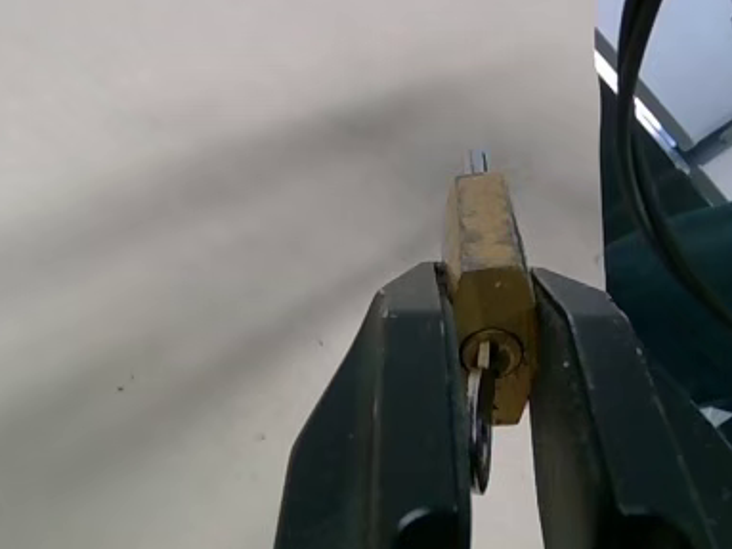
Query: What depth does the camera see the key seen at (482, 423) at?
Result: 0.084m
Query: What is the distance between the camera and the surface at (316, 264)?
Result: 0.255m
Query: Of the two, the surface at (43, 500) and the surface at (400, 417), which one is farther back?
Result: the surface at (43, 500)
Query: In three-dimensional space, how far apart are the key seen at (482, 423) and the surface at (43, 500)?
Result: 0.123m
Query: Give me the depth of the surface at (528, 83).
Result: 0.428m
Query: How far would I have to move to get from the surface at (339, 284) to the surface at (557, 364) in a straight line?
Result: 0.181m
